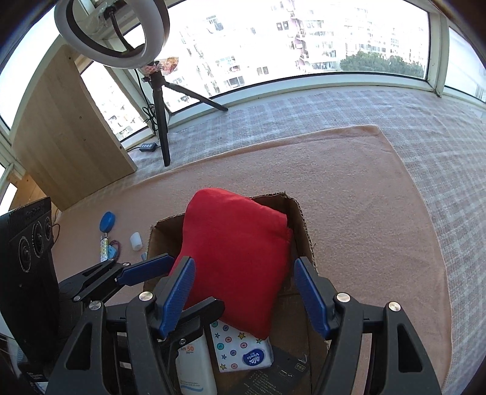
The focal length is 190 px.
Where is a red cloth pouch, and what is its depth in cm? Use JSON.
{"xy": [237, 261], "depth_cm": 14.5}
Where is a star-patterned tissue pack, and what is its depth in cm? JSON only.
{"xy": [240, 349], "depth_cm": 14.2}
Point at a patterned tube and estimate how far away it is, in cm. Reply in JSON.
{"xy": [104, 249], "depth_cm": 28.5}
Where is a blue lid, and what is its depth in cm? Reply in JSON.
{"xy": [108, 221], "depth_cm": 32.9}
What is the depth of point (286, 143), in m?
0.294
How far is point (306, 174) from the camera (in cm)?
25.4
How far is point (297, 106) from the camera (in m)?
0.345
